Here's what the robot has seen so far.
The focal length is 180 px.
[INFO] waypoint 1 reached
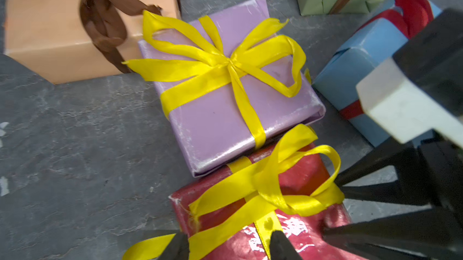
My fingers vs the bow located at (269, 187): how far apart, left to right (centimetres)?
3.2 centimetres right.

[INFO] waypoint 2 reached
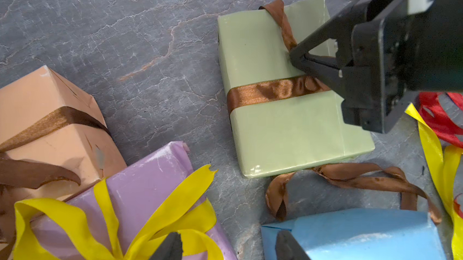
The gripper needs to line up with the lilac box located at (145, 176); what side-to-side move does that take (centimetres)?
6.5 centimetres left.

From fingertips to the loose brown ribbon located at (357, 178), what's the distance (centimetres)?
~21.9 centimetres.

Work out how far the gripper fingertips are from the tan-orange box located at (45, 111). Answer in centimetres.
~19.7 centimetres.

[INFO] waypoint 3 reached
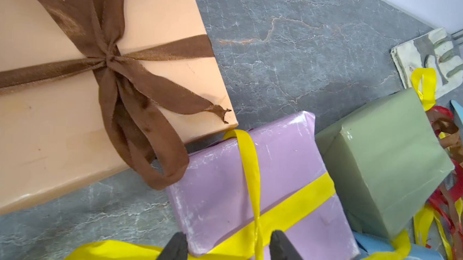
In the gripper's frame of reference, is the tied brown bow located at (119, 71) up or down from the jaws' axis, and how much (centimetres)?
7.1 centimetres up.

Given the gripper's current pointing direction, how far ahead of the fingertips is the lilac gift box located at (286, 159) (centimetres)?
~6.5 centimetres.

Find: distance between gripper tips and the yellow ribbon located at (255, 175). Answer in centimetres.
~5.0 centimetres.

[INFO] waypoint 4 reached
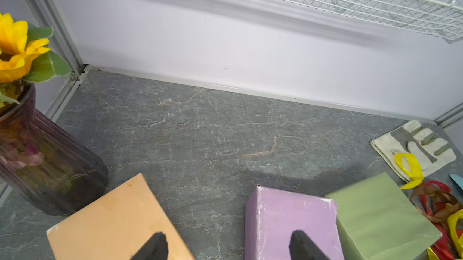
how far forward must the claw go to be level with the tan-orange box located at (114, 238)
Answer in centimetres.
~10.1 centimetres.

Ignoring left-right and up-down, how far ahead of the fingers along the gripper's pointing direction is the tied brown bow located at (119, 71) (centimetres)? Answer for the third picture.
~6.4 centimetres.

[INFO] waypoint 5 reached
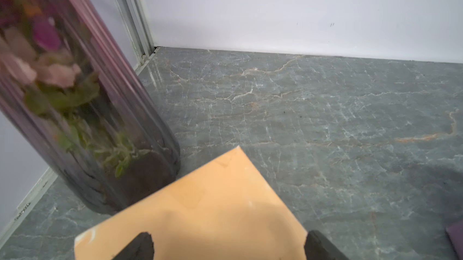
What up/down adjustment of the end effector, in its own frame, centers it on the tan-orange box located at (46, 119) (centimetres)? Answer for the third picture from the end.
4.7 centimetres up.

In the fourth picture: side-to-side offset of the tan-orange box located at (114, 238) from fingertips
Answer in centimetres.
14.8 centimetres left.

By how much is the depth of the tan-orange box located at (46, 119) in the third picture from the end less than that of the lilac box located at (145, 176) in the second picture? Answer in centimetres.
3.6 centimetres.

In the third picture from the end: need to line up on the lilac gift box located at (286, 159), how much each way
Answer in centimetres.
5.1 centimetres right, 0.6 centimetres up.

